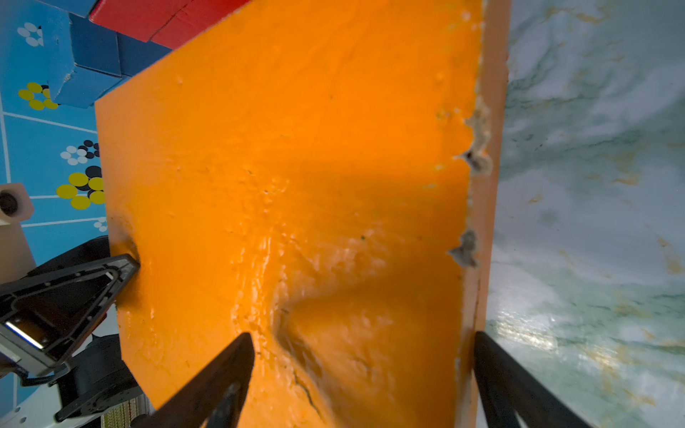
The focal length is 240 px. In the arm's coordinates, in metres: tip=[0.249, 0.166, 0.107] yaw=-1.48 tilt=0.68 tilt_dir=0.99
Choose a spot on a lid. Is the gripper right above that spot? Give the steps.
Lid: at (296, 334)
Spot straight below the gripper: (357, 345)
Offset right in the picture ≈ -0.025 m
Offset up in the picture ≈ 0.001 m
Picture right, in the arm's axes = (cos(yaw), sin(yaw)) = (cos(-1.48), sin(-1.48)) = (0.091, -0.996)
Picture up, in the arm's axes = (-sin(yaw), cos(yaw)) = (0.996, 0.091)
Move = offset right × picture right + offset up × picture up = -0.025 × (0.091, -0.996) + 0.001 × (0.996, 0.091) = (-0.001, 0.025) m
New position = tip + move = (0.249, 0.166) + (-0.001, 0.025) = (0.248, 0.191) m
Distance to move = √((-0.001)² + 0.025²) = 0.025 m
Lined up (within 0.02 m)? 0.025 ≥ 0.02, so no
